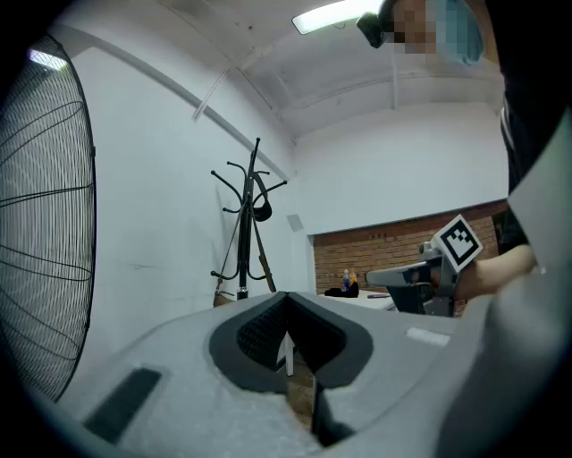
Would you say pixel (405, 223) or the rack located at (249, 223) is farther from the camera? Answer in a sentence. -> Given pixel (405, 223) and the rack located at (249, 223), the farther one from the lens is pixel (405, 223).
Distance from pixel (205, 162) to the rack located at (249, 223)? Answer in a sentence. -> In the real scene, the rack located at (249, 223) and pixel (205, 162) are separated by 1.8 ft, point to point.
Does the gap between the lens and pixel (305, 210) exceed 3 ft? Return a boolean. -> True
